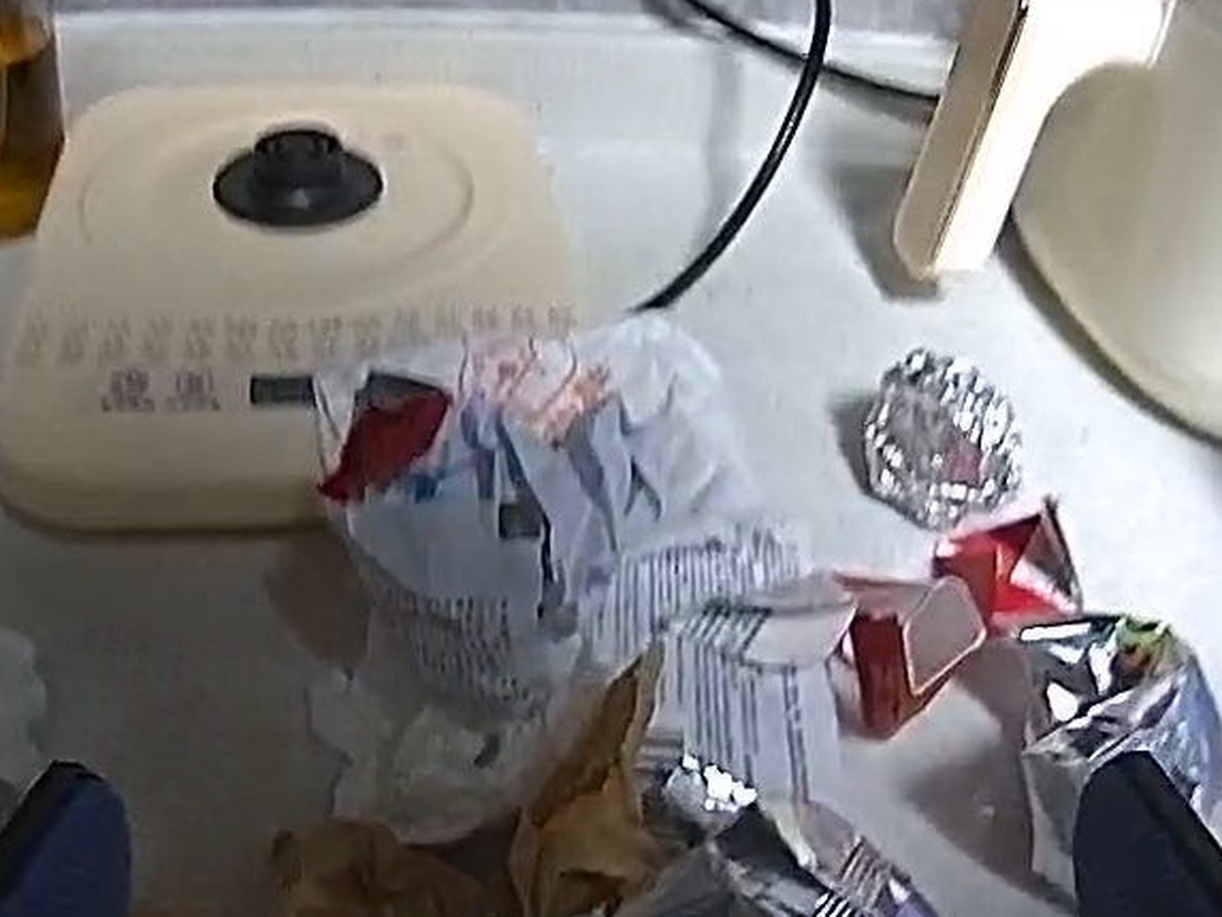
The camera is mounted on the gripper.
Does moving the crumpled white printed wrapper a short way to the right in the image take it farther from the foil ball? no
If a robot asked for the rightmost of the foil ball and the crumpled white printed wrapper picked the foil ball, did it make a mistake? no
